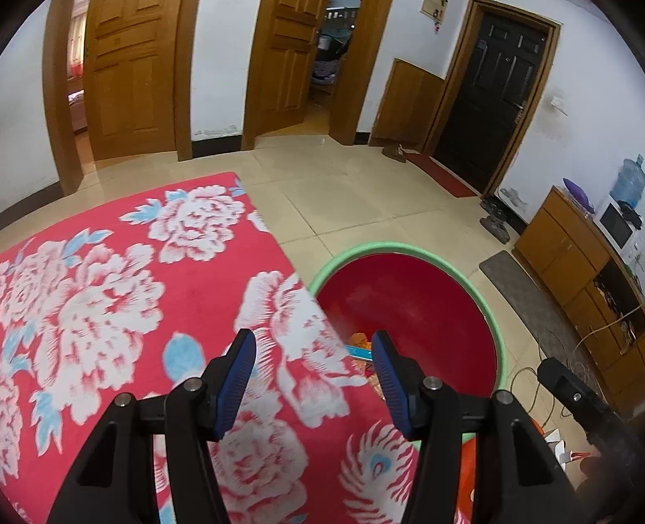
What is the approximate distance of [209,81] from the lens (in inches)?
44.61

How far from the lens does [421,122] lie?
7.101 ft

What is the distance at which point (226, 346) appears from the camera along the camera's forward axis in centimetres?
17.0

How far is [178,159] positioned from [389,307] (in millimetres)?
1672

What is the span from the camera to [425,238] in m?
1.303

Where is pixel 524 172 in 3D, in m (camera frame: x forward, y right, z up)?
(1.549, 1.706, 0.769)

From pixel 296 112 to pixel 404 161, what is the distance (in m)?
1.109

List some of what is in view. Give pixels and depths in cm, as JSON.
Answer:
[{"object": "trash", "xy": [360, 346], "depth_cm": 43.3}, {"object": "grey mat", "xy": [510, 277], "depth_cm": 125.5}, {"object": "red floral cloth", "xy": [113, 285], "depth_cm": 17.5}, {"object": "bin", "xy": [403, 246], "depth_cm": 31.3}]

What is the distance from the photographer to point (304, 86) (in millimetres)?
1988

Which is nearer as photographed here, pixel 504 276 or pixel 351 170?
pixel 504 276

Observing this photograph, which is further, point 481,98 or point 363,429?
point 481,98

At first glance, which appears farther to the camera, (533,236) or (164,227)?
(533,236)

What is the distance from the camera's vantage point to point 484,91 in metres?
1.674

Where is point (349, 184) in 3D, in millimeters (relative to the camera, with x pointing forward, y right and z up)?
(1535, 167, 479)

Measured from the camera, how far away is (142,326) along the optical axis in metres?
0.161

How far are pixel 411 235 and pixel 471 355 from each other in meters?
1.081

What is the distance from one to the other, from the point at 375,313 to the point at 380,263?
0.365 ft

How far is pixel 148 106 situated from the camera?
1192 millimetres
